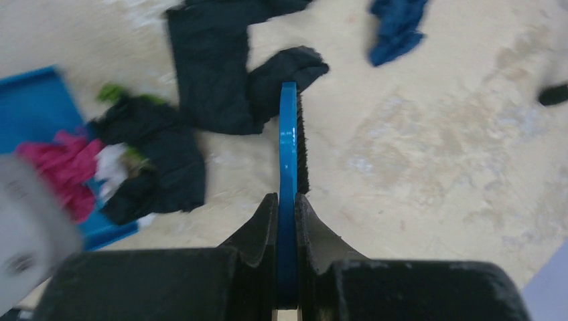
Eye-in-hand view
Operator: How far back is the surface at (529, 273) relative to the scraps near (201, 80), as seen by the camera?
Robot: The surface at (529, 273) is 22.0 cm farther back.
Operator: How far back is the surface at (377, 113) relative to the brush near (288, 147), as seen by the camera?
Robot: The surface at (377, 113) is 13.1 cm farther back.
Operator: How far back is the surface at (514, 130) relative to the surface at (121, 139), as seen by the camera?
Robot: The surface at (514, 130) is 10.5 cm farther back.
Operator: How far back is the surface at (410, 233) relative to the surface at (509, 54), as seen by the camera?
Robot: The surface at (410, 233) is 5.7 cm farther back.
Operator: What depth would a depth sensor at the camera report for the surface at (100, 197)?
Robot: The camera is 21.4 cm from the surface at (100, 197).
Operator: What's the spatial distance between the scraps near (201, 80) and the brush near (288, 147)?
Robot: The distance is about 11.2 cm.
